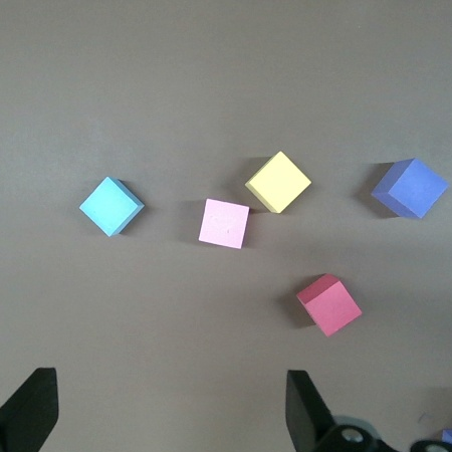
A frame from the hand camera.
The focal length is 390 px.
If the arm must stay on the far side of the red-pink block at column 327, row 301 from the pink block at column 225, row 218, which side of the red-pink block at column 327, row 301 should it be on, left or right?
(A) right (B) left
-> (A) right
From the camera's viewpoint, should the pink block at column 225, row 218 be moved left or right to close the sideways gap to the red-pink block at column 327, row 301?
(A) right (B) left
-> (A) right
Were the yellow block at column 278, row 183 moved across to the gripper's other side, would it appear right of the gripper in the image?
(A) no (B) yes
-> (A) no
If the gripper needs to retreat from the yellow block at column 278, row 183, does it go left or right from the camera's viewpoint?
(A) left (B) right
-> (A) left
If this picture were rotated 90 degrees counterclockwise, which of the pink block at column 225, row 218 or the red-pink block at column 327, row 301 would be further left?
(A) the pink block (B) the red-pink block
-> (A) the pink block
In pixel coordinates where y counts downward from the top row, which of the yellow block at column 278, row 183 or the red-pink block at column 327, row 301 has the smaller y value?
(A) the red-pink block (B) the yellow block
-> (B) the yellow block
